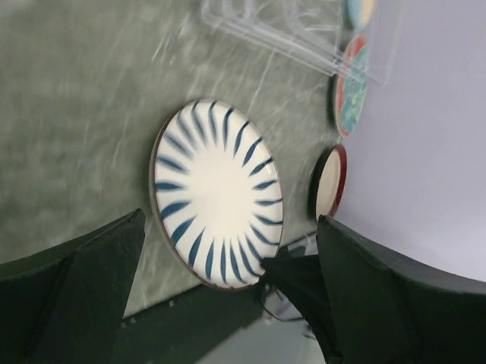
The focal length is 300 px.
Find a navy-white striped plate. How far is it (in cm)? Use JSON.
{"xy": [216, 193], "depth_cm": 33.5}
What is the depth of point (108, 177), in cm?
25.2
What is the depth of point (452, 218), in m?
0.671
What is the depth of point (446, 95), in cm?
66.9
